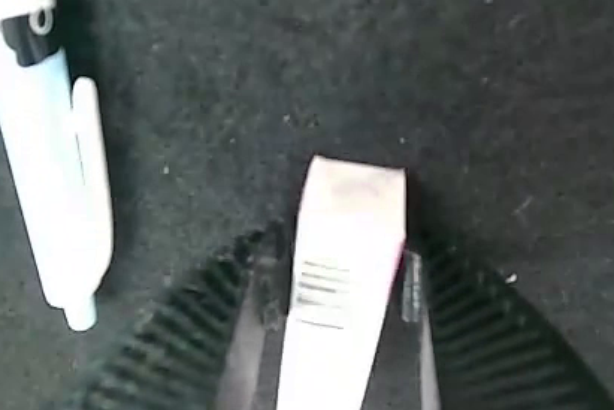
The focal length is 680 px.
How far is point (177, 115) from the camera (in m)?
0.108
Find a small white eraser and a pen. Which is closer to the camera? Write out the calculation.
Small white eraser: pixel (336, 313), depth ≈ 12.1 cm
Pen: pixel (23, 44), depth ≈ 9.6 cm
Compare the depths: 9.6 < 12.1
Closer: pen
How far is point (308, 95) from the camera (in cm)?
10.2
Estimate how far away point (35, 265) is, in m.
0.140
